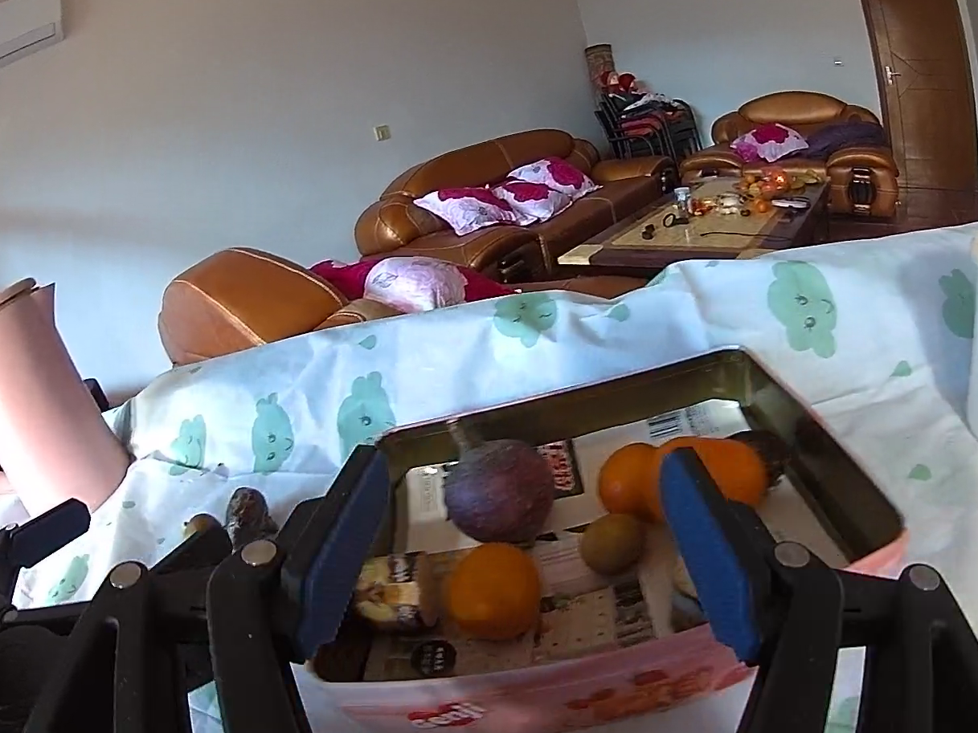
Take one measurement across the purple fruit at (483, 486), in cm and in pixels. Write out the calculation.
True span ≈ 4.8 cm
Edges: (445, 482), (554, 496)
Span in the image = √((554 - 445)² + (496 - 482)²) = 110 px
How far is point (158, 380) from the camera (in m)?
0.386
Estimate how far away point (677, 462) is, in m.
0.104
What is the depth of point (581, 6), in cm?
403.8
